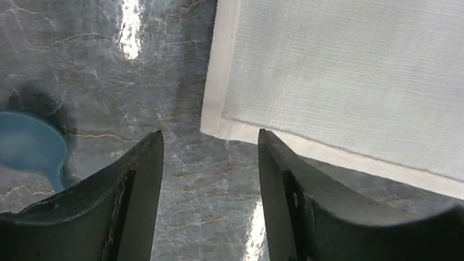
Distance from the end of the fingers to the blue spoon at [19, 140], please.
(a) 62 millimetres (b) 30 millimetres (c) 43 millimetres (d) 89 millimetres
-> d
